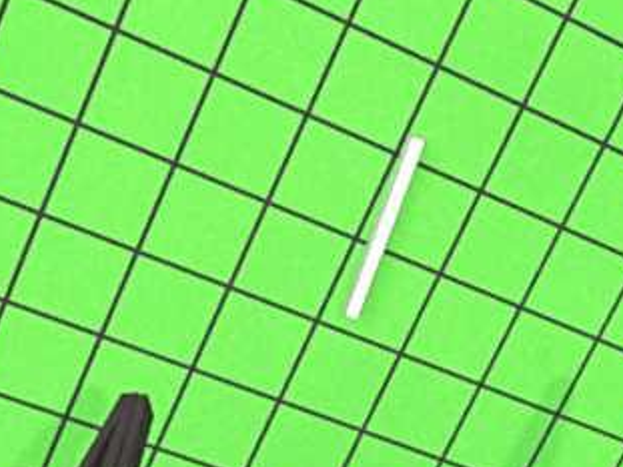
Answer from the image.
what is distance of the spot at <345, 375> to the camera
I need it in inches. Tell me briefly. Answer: The spot at <345, 375> appears at a camera distance of 7.8 in.
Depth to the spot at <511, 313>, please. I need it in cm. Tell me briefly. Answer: The camera sees the spot at <511, 313> at a depth of 19.7 cm.
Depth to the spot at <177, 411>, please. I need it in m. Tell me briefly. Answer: From the lens, the spot at <177, 411> is about 0.200 m away.
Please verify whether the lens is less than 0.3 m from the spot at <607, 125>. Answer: Yes
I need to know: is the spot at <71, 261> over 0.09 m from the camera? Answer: Yes
